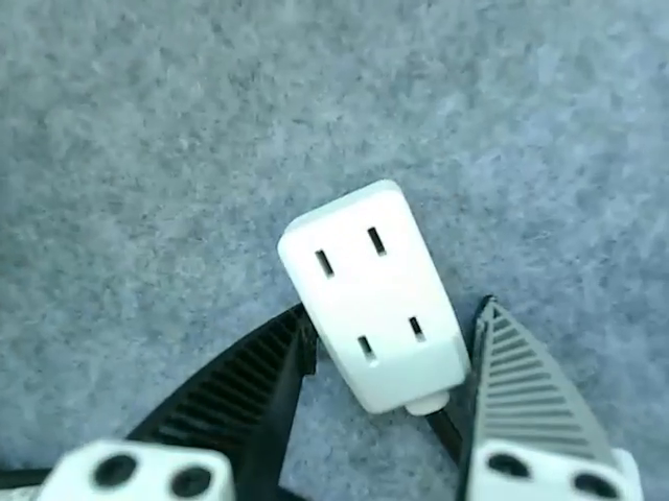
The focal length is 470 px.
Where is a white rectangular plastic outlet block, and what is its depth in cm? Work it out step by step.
Location: (365, 291)
Opposite edges: (320, 335), (440, 280)
Span in pixels = sqrt((440 - 320)**2 + (335 - 280)**2) = 132 px
Physical span ~ 2.9 cm
Distance from the camera = focal length * physical span / span in pixels = 470 * 2.9 / 132 = 10.3 cm
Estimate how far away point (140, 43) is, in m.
0.110
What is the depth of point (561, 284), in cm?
11.5
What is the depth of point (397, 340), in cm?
10.4
